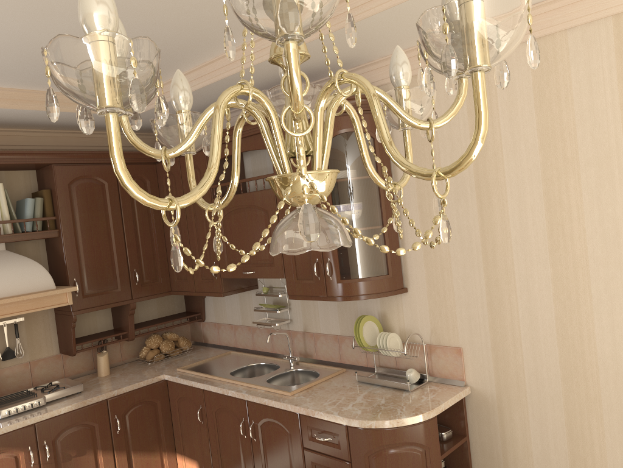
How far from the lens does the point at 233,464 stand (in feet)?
10.0

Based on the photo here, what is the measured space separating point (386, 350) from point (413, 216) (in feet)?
2.27

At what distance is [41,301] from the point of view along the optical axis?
313 centimetres

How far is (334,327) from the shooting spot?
322 cm

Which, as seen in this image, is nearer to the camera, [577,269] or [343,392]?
[577,269]

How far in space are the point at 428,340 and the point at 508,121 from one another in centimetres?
115

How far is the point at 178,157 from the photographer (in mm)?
3656

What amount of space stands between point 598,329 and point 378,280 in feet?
3.28

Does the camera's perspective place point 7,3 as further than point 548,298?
No

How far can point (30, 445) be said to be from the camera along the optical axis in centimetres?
288

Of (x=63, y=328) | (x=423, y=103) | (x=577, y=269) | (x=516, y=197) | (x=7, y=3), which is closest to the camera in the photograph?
(x=423, y=103)

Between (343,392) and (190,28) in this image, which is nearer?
(190,28)

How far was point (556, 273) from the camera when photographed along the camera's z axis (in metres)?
2.29

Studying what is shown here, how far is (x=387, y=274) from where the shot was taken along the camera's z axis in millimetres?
2770

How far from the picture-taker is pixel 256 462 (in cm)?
290

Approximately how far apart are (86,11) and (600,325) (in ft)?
7.49

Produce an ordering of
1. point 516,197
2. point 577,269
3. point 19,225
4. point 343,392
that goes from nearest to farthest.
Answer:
point 577,269 < point 516,197 < point 343,392 < point 19,225

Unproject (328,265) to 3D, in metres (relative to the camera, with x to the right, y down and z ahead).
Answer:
(0.09, 0.16, 2.77)

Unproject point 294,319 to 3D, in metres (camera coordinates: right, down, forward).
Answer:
(-0.11, 0.54, 3.45)

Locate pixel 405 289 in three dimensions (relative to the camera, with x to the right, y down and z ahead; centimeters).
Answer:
(49, 29, 282)

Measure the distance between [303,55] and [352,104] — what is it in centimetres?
212

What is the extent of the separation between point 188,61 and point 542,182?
182cm

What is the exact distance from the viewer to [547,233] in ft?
7.56
